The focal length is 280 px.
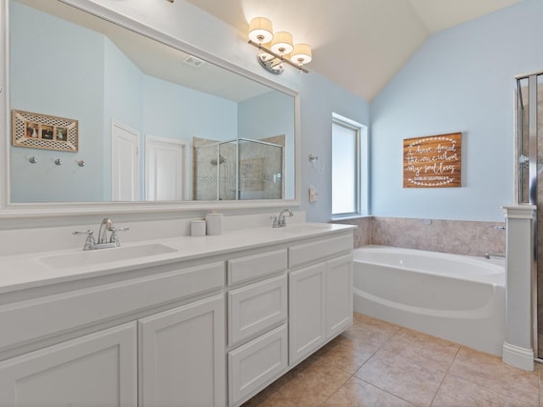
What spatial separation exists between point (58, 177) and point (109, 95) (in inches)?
18.4

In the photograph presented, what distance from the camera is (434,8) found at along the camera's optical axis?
2615 mm

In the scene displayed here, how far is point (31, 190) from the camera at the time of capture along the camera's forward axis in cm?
121

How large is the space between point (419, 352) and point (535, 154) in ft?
5.20

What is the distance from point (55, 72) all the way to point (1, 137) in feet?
1.17

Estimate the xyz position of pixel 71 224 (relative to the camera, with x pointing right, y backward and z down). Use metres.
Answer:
(-0.91, -1.30, 0.10)

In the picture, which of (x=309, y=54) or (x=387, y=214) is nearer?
(x=309, y=54)

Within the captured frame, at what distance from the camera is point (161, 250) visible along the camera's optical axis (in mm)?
1354

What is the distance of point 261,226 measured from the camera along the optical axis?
2152mm

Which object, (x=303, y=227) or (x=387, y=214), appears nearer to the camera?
(x=303, y=227)

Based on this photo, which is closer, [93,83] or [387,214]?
[93,83]

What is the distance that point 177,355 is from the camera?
1.09 metres

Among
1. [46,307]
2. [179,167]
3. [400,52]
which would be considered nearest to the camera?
[46,307]

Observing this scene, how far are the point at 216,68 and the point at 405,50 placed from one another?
2244mm

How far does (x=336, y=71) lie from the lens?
274cm

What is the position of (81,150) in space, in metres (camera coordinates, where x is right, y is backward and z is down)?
(-0.88, -1.32, -0.25)

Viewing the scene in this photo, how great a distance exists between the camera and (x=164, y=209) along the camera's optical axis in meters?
1.60

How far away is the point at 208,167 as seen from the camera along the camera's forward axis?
1.83m

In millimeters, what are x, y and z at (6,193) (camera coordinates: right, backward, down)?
(-1067, -1149, -42)

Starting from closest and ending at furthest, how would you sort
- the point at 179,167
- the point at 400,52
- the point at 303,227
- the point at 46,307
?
the point at 46,307
the point at 179,167
the point at 303,227
the point at 400,52

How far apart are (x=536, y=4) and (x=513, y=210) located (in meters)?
2.02

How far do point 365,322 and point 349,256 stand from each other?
75cm

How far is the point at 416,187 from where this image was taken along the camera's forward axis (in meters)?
3.08
